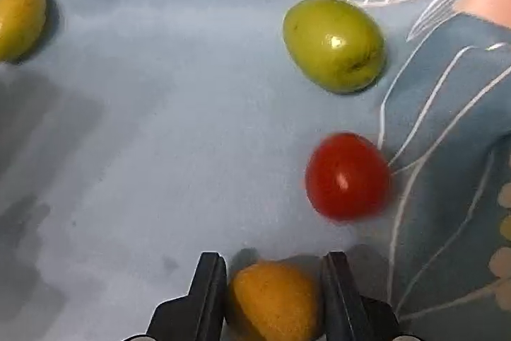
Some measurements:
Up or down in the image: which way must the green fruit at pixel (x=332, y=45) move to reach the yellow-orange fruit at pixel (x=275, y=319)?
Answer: Down
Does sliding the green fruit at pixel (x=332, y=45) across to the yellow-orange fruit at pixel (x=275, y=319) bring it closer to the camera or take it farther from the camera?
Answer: Closer
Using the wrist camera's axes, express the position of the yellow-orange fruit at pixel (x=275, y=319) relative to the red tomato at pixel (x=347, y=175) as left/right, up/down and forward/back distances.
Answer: 2.1 cm left; 3.5 cm down; 2.3 cm back
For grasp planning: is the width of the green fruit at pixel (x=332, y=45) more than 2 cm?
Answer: Yep
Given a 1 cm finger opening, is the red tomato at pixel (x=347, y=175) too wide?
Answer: Yep
